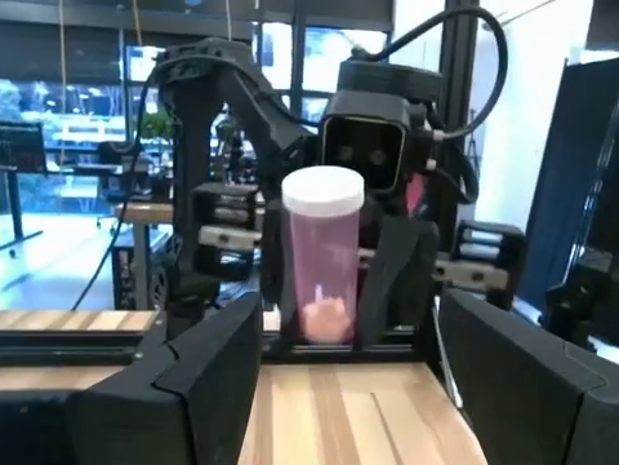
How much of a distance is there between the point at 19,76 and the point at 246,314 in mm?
4810

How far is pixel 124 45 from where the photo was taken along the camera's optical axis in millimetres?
3863

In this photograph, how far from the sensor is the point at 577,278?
0.643 meters

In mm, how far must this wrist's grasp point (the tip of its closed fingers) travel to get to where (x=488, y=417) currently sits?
40

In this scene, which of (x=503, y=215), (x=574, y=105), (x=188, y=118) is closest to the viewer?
(x=188, y=118)

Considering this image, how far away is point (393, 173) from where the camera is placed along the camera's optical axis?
0.235 meters

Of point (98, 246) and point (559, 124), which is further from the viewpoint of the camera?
point (98, 246)

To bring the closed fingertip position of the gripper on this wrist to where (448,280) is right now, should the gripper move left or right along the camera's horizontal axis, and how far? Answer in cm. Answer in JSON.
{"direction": "right", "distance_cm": 6.7}

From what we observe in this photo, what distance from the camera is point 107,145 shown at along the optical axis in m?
3.941

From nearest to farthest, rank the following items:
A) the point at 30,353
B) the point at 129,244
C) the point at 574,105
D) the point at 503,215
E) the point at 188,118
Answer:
1. the point at 188,118
2. the point at 30,353
3. the point at 129,244
4. the point at 574,105
5. the point at 503,215

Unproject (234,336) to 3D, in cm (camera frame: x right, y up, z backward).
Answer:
(-1.4, -2.0, -7.9)

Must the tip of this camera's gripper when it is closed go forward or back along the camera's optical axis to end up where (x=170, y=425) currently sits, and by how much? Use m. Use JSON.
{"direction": "back", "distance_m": 0.055}

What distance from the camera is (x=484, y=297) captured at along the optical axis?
235mm

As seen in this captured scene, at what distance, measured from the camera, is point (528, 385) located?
2.72 inches

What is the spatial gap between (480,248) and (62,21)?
15.442ft

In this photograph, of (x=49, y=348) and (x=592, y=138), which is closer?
(x=49, y=348)

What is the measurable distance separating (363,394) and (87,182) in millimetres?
4072

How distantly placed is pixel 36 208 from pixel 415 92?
4508 mm

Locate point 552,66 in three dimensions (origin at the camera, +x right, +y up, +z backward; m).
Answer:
(1.947, 1.327, -3.312)

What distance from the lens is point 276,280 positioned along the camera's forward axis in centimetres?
22.2

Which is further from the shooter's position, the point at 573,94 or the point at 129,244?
the point at 573,94

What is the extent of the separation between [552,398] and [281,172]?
29.8cm

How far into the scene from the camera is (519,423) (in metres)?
0.072

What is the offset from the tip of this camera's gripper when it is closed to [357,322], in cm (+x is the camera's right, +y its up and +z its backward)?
(0.8, -1.5, -5.4)

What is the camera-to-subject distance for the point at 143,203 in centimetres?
197.1

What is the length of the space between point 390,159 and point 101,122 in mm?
4303

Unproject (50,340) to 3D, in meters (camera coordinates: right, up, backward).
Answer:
(-0.386, -0.161, -0.619)
